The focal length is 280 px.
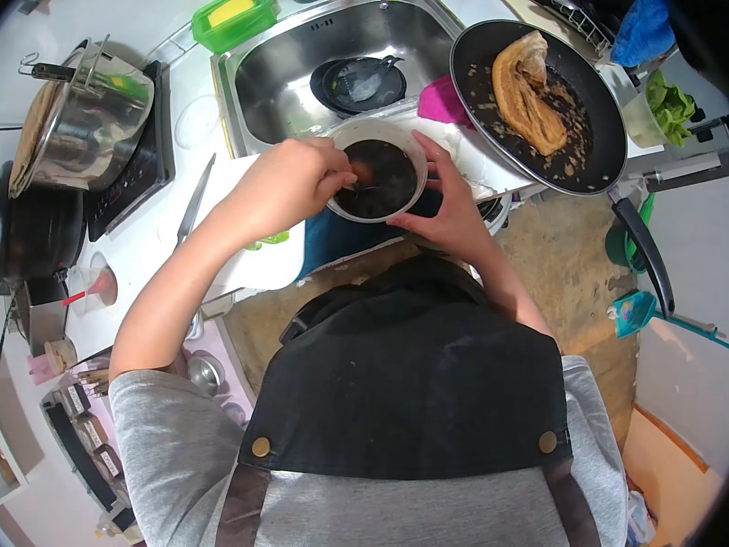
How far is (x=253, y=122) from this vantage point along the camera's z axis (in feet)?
1.66

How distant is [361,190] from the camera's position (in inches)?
12.19

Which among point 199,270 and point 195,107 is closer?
point 199,270

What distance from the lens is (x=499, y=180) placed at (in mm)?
353

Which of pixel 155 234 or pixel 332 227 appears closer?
pixel 332 227

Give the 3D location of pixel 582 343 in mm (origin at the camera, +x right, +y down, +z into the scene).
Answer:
(1196, 350, 1137)

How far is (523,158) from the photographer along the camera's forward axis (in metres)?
0.31

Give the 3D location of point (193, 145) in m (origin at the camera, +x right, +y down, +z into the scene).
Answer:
(-0.305, -0.241, 0.401)

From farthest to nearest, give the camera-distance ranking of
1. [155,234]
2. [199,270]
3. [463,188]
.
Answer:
[155,234] > [463,188] > [199,270]

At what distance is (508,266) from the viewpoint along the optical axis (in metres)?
0.28

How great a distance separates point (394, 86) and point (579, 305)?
1423 mm

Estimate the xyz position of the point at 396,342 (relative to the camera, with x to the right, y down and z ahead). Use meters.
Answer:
(0.025, 0.052, 0.207)

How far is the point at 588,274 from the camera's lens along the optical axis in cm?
117.1

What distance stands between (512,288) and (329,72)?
0.55 meters

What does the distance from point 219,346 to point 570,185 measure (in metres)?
1.59

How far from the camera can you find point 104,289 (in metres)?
0.44

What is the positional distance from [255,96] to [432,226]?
0.49 metres

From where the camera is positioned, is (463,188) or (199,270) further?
(463,188)

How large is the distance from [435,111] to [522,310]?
11.42 inches

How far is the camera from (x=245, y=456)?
15.4 centimetres

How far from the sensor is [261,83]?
0.47 metres

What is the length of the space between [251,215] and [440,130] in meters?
0.30

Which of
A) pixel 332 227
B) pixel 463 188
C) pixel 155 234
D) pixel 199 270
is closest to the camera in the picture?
pixel 199 270
